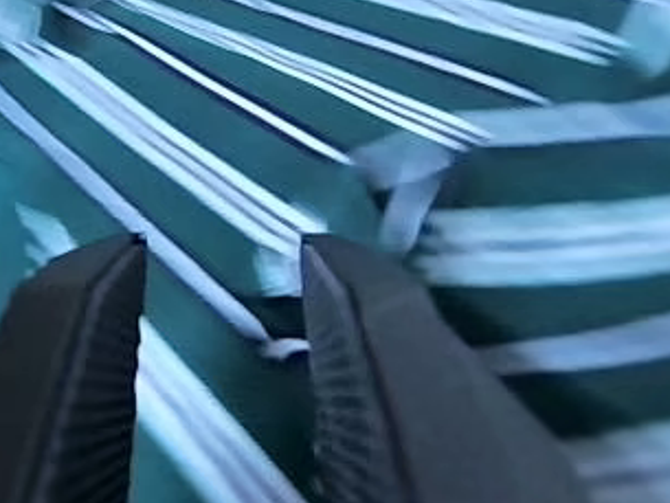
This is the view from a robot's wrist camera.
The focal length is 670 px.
(1) How much further away from here is the point at (104, 93) than the point at (9, 326)?
Solution: Roughly 0.102 meters farther from the camera.
(2) Is the point at (523, 330) nearer to the camera than the point at (471, 29), or the other way round?
Solution: The nearer one is the point at (523, 330).
(3) Which is nearer to the camera, would you say: the point at (519, 363) or the point at (528, 115)?
Solution: The point at (519, 363) is the nearer one.
(4) From this vantage point, how far off is the point at (616, 9)?
Solution: 0.149 meters, roughly.
(5) In three-dimensional space, how far apart are the point at (528, 115) and the point at (519, 363)?
Solution: Estimated: 0.053 meters.
(6) need distance the point at (523, 330) to the point at (9, 326)
Solution: 0.078 meters
